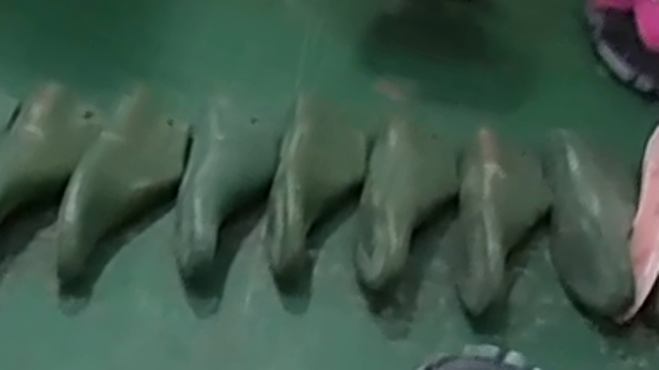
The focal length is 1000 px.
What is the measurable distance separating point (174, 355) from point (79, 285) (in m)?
0.109

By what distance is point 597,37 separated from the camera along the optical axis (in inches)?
42.31

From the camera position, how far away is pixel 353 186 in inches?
36.07

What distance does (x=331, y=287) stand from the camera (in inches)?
34.74

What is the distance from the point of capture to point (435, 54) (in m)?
1.075

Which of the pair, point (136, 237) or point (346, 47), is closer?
point (136, 237)

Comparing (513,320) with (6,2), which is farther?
(6,2)

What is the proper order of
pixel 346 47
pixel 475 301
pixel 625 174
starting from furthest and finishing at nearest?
pixel 346 47 > pixel 625 174 > pixel 475 301

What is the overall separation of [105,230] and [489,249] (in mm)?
331

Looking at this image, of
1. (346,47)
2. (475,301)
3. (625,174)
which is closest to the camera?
(475,301)

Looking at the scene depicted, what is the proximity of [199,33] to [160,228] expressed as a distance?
290mm

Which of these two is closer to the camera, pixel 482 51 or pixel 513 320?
pixel 513 320

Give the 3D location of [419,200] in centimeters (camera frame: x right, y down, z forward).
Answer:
(7.9, 1.4, 87.4)

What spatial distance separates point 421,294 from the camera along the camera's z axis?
0.885 m

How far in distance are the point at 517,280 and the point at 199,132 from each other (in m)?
0.324

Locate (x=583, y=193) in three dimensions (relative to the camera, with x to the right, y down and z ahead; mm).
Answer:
(231, 8, 907)

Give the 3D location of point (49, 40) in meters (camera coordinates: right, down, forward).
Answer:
(-0.310, -0.160, 1.123)

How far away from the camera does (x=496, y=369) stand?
81.3 cm

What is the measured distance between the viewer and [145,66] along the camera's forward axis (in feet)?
3.668

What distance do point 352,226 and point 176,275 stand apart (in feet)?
0.528

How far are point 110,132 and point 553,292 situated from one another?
42.4cm

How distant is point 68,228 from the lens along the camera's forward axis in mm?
853

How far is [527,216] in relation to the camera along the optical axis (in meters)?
0.918
